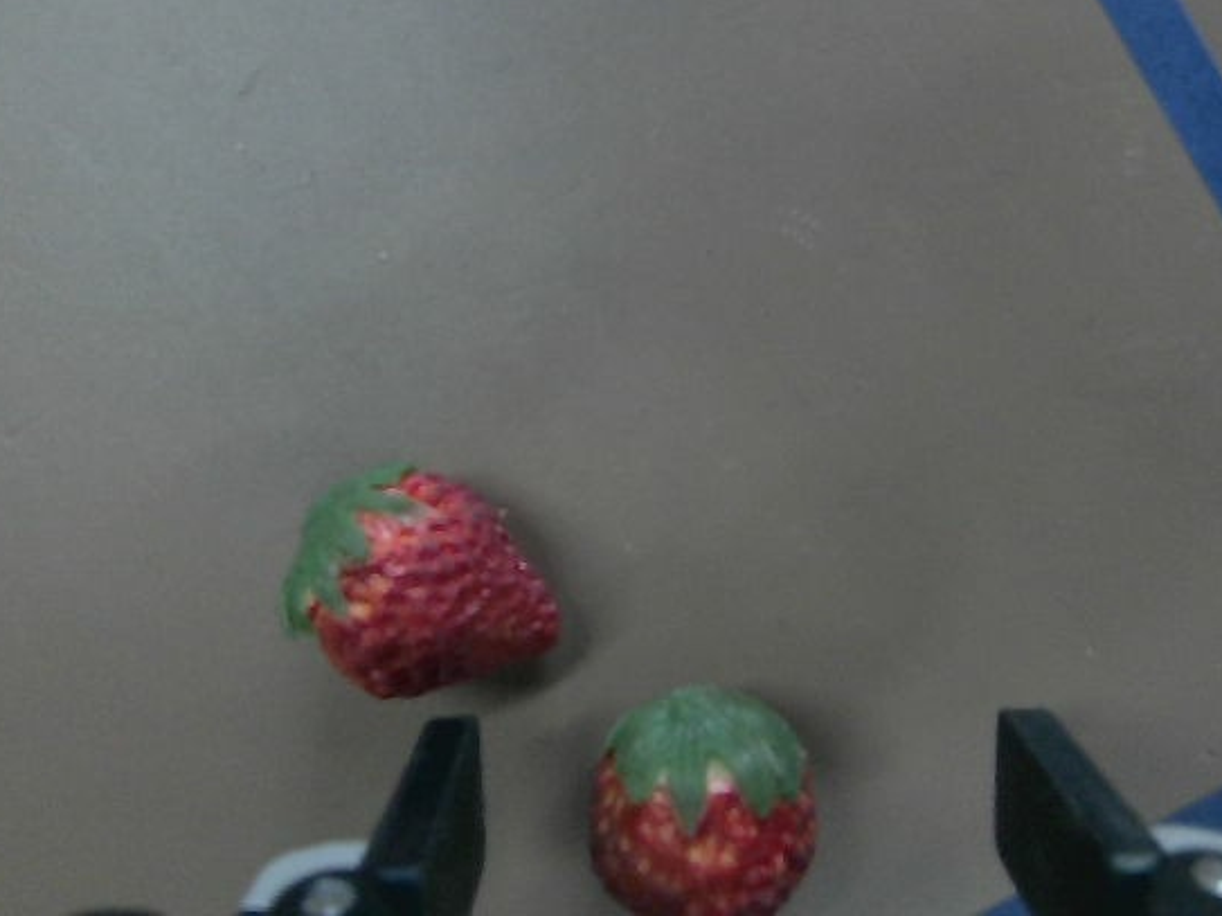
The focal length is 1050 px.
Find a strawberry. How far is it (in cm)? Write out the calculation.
Position in the image: (410, 579)
Edge pixels: (289, 627), (512, 541)
Size in the image = sqrt((512 - 289)^2 + (627 - 541)^2) = 239 px
Actual size ≈ 3.2 cm
Distance from the camera = focal length * actual size / size in the image = 1050 * 3.2 / 239 = 14.1 cm
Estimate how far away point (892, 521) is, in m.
0.16
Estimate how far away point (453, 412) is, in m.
0.16
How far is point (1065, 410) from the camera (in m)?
0.16
